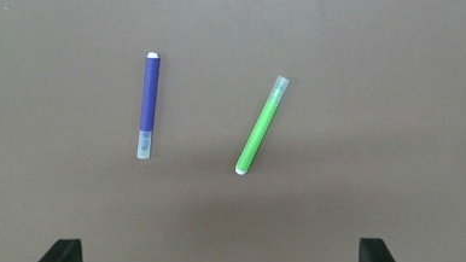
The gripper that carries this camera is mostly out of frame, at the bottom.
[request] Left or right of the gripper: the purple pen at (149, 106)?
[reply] left
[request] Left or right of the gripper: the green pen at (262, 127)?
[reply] right
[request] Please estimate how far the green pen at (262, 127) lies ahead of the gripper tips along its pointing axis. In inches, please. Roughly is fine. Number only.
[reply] 16
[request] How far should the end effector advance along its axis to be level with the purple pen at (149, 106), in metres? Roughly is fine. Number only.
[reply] 0.41
